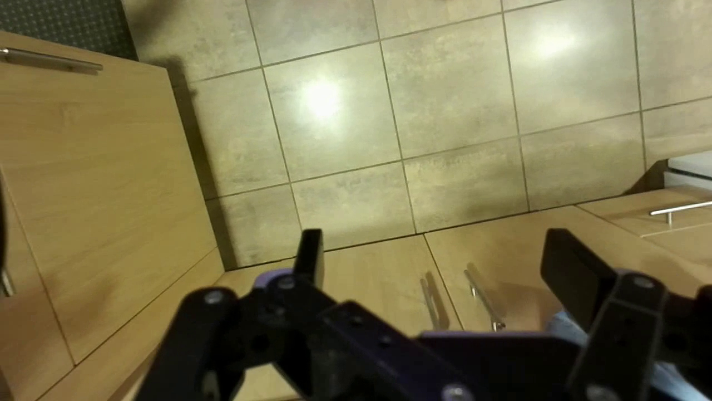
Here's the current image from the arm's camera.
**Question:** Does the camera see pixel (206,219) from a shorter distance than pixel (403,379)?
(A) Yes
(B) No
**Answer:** B

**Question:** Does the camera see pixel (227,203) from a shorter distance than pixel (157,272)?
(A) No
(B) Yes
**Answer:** A

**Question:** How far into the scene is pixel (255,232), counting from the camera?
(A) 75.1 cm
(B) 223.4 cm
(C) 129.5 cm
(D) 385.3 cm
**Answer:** C

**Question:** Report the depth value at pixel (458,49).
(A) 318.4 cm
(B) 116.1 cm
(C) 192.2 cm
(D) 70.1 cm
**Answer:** B

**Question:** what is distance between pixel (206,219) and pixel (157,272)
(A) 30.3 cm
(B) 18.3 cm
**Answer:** A

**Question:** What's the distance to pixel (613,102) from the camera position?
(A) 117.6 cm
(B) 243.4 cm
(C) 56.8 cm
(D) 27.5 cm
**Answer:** A

